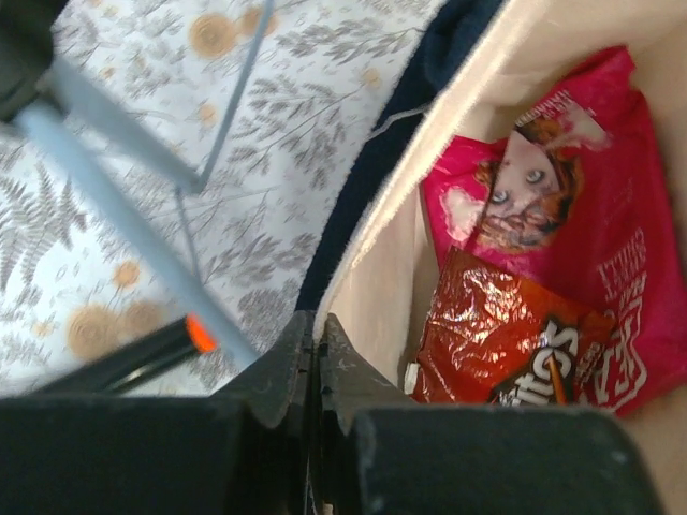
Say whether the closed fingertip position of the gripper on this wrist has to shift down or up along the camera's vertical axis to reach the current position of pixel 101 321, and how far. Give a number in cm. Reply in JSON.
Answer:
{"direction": "down", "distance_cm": 3.1}

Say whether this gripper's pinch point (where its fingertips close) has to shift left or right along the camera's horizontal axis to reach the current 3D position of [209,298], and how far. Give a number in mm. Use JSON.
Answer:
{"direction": "left", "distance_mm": 53}

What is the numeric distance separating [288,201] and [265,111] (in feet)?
0.26

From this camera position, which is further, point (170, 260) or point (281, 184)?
point (281, 184)

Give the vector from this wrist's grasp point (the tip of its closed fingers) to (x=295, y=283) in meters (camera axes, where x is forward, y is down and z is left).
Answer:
(0.219, 0.001, 0.029)

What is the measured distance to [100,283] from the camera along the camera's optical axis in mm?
365

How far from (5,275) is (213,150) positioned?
19.9cm

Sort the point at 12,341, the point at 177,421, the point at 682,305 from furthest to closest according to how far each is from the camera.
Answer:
the point at 12,341
the point at 682,305
the point at 177,421

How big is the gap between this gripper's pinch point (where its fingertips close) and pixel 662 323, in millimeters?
188

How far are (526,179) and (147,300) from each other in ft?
0.97

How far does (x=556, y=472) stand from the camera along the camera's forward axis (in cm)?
3.1

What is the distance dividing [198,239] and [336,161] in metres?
0.13

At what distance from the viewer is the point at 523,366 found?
0.28 m

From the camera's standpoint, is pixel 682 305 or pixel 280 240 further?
pixel 280 240

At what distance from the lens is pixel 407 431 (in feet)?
0.11

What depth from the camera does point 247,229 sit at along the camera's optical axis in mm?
371

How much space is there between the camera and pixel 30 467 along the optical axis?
0.098ft

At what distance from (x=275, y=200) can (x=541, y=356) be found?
22.4 centimetres

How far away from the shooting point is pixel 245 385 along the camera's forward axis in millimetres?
84

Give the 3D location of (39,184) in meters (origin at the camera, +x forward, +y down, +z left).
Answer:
(0.370, -0.061, 0.253)

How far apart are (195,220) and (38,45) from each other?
245 millimetres

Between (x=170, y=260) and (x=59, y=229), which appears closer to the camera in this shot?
(x=170, y=260)

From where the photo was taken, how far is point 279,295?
14.47 inches

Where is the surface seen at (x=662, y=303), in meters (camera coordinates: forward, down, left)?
(0.236, 0.023, -0.159)

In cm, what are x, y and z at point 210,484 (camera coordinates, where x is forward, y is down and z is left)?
(3.1, 1.6, 0.9)

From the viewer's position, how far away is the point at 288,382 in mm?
86

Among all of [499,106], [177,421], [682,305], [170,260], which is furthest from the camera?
[499,106]
